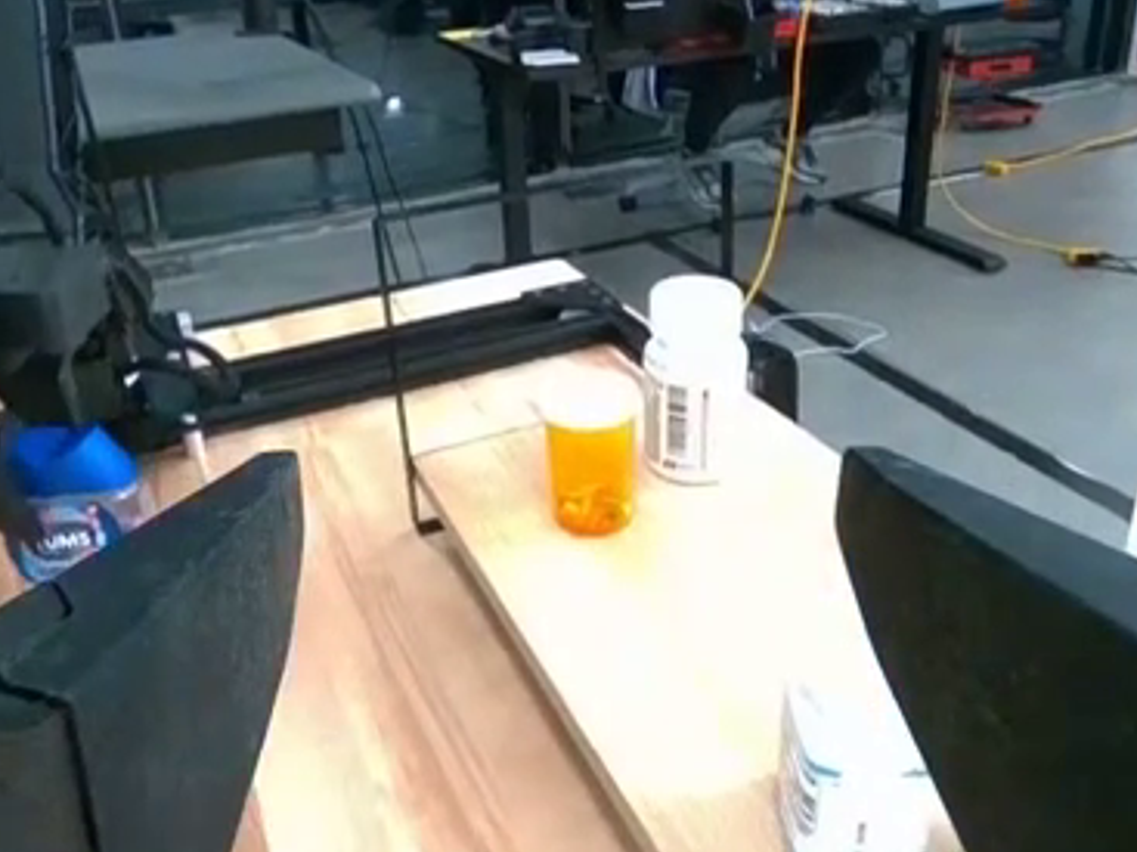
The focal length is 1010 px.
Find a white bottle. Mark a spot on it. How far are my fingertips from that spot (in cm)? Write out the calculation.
Where the fingertips would meet: pixel (589, 489), depth ≈ 10.9 cm
White bottle: pixel (695, 357), depth ≈ 47.5 cm
Forward = object depth - fingertip depth = 47.5 - 10.9 = 36.6 cm
Right of the fingertips ≈ 8.6 cm
Down from the fingertips ≈ 0.0 cm
Total distance = √(forward² + right² + down²) = √(36.6² + 8.6² + 0.0²) = 37.6 cm
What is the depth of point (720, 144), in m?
3.129
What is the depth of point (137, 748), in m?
0.067
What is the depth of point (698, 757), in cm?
34.5
